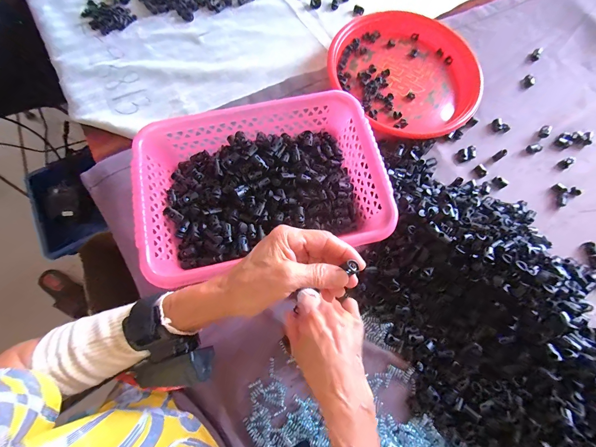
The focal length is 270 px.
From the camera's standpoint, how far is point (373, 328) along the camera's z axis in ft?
1.169

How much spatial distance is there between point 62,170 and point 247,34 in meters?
0.566

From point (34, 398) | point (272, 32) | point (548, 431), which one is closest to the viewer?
point (34, 398)

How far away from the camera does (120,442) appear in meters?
0.233

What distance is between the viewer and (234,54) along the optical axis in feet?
1.609

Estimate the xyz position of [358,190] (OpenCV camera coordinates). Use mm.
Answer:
(87, -48, 389)

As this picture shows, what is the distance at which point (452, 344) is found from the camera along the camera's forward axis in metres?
0.335

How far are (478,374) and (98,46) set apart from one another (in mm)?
778

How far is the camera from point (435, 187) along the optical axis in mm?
411

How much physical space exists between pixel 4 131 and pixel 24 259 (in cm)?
102.1

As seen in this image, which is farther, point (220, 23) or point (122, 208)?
point (220, 23)

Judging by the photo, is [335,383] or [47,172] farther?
[47,172]

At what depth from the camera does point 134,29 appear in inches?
19.56

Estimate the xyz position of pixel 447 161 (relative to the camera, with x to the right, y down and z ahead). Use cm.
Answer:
(24.0, -9.9, 43.2)

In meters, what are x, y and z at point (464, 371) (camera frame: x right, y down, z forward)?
(0.202, 0.179, 0.325)

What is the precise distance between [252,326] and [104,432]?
0.167 meters

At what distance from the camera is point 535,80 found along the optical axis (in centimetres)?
47.7

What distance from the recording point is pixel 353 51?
47.9 centimetres

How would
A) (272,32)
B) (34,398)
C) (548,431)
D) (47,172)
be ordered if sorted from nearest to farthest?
1. (34,398)
2. (548,431)
3. (272,32)
4. (47,172)

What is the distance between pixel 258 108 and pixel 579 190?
1.685ft

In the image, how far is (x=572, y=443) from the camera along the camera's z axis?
28.0 cm

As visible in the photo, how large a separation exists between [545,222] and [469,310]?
210 mm

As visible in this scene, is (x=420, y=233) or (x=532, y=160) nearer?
(x=420, y=233)
